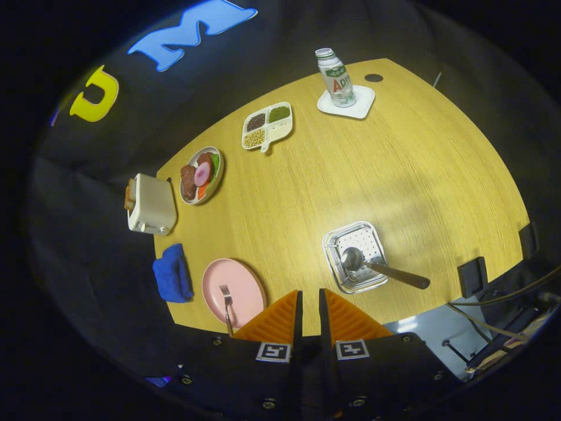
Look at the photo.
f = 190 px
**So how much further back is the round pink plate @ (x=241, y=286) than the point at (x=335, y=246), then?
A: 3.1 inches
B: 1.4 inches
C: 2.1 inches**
A

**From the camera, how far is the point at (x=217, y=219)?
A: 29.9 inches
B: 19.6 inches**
B

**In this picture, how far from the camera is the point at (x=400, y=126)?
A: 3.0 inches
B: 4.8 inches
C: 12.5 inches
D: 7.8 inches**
C

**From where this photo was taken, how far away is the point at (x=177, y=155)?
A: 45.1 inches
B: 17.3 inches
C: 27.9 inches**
C

